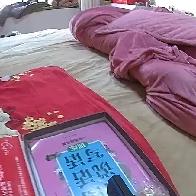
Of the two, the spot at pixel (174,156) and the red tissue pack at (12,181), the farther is the spot at pixel (174,156).
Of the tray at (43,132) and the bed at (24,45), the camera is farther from the bed.
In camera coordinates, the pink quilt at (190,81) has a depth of 20 inches.
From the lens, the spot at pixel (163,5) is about 97 inches away.
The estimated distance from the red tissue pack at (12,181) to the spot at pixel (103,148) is 9 inches.
